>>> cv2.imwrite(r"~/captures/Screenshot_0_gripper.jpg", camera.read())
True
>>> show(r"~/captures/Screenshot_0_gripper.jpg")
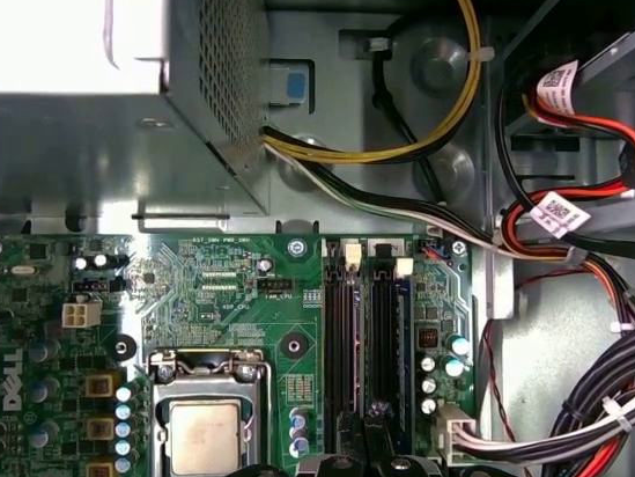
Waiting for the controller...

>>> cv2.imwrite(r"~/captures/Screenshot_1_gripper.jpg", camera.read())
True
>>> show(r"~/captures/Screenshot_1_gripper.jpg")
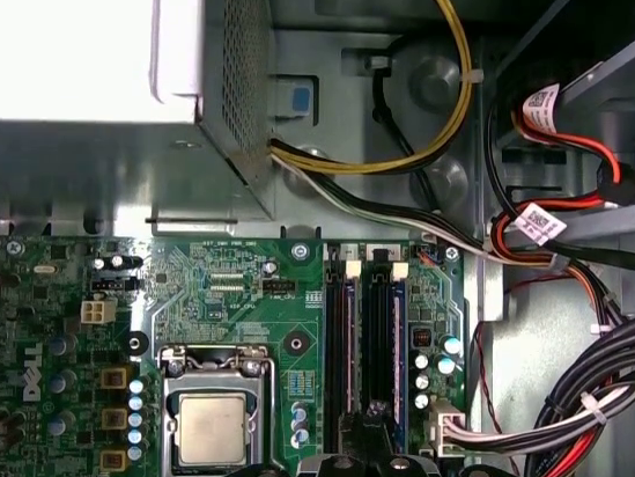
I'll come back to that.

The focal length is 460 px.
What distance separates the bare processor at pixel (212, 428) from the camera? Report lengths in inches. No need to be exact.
Approx. 8 inches

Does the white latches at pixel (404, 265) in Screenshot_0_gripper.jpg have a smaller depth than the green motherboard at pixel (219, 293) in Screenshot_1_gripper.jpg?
Yes

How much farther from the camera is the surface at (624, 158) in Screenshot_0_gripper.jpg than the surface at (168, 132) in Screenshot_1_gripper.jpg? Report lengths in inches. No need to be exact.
2 inches

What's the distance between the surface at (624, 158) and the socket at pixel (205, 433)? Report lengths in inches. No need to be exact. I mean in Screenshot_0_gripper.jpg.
Approx. 7 inches

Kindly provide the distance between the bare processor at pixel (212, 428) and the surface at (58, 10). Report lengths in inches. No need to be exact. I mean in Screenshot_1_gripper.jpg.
Approx. 7 inches

